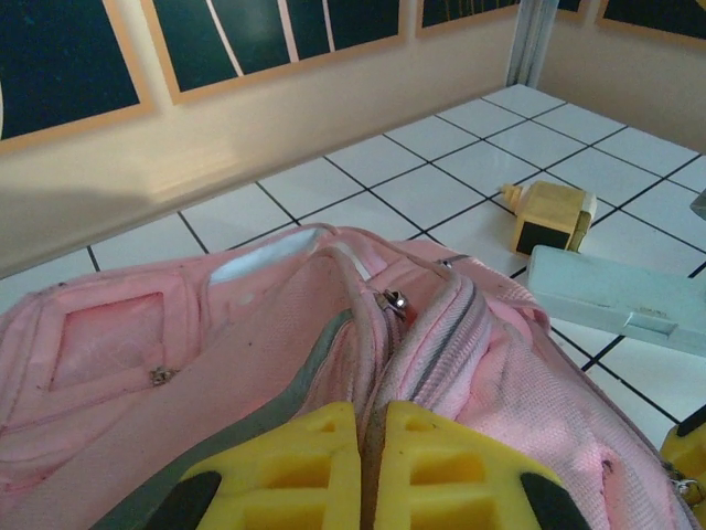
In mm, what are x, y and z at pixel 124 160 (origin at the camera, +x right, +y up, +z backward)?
(-246, 116, -471)

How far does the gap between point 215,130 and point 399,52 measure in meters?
0.286

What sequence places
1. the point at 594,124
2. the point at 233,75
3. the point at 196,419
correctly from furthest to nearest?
the point at 594,124
the point at 233,75
the point at 196,419

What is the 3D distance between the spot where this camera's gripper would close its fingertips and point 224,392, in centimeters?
19.2

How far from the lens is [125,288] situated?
13.75 inches

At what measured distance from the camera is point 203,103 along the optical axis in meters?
0.490

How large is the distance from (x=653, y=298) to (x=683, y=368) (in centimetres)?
5.7

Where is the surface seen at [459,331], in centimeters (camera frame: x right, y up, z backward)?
(2.9, -1.7, -11.6)

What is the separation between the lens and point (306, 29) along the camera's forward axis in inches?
20.25

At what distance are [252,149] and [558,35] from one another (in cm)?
53.9

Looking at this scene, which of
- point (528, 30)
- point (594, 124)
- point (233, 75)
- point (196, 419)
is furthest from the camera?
point (528, 30)

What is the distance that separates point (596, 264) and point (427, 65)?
0.415 meters

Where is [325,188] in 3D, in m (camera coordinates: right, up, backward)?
(-0.030, 0.095, -0.527)

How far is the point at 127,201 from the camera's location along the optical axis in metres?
0.494

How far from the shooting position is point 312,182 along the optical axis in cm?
53.8

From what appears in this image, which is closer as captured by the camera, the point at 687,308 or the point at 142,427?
the point at 142,427

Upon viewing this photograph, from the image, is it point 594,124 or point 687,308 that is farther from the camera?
point 594,124

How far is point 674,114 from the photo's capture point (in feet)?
2.013

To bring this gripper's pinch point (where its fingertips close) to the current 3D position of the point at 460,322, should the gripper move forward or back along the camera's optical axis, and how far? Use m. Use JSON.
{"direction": "forward", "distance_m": 0.025}

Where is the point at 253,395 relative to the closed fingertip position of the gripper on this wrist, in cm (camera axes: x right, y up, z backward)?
(-5.8, -4.1, -16.0)

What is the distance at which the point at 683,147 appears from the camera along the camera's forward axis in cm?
57.5

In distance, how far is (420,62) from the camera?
641mm

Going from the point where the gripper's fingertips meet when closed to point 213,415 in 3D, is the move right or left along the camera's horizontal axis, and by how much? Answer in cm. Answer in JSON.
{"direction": "left", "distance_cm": 8.3}

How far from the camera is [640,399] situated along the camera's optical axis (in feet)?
1.050

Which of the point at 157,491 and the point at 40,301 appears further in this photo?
the point at 40,301

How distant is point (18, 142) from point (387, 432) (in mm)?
485

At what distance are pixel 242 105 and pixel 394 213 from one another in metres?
0.223
